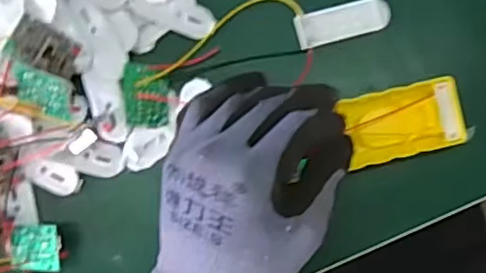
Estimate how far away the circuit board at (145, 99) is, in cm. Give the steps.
Edge pixels: (143, 64), (143, 128)
Physical size ≈ 3.8 cm
Size in the image = 128 - 64 = 64 px
Focal length ≈ 600 px
Distance from the camera = focal length · physical size / size in the image = 600 · 3.8 / 64 = 35.6 cm
